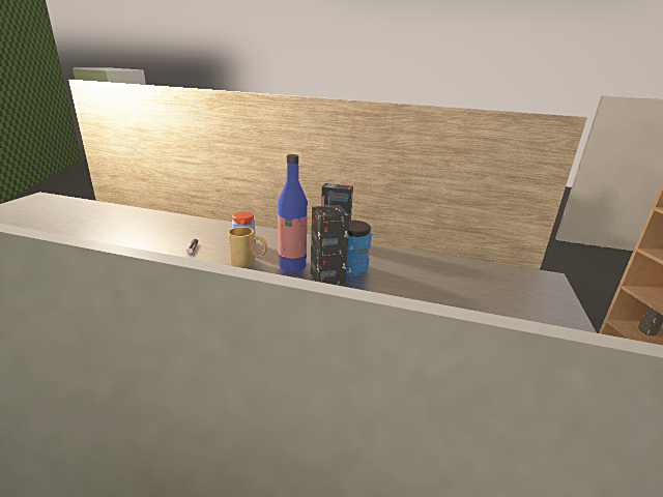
Who is nearer to the camera, the bottle at column 292, row 220 or point column 9, row 283?

point column 9, row 283

What's the depth of the mug at column 243, row 246 in this frame (cm)? Number only.

102.9

How much farther from the viewer is the jar at column 358, row 249 than point column 264, row 496 (cm)? Number only.

41.5

Give the depth of the box at column 329, row 243 relative to the camera. Measure in cm. Number only.

93.2

Answer this for the image: point column 236, row 241 closer to the camera than point column 257, row 115?

Yes.

